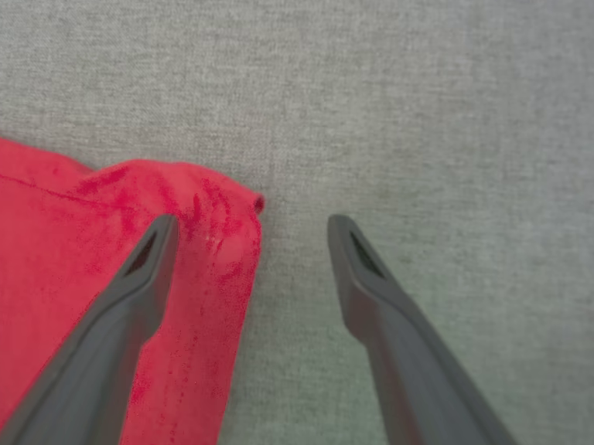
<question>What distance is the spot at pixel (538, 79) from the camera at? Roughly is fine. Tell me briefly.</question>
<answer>0.13 m.</answer>
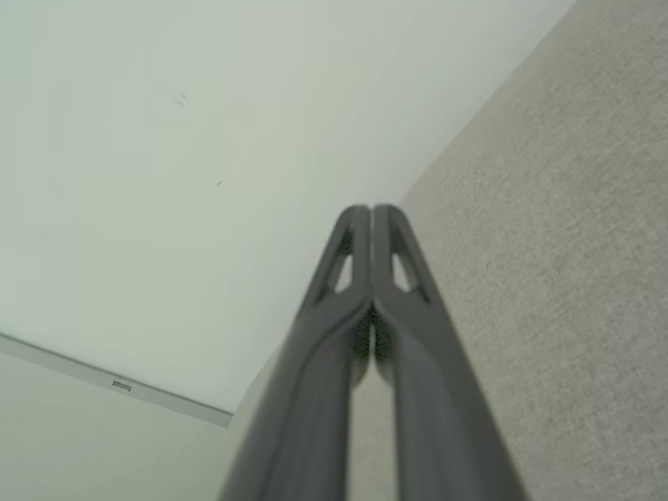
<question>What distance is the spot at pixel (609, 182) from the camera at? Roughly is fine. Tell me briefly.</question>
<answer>0.25 m.</answer>
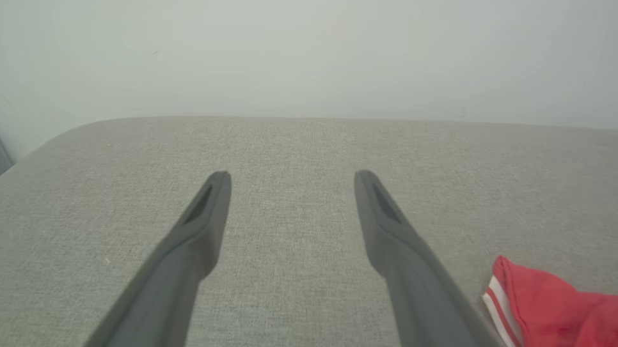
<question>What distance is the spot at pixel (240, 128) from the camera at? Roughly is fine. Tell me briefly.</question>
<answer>0.41 m.</answer>
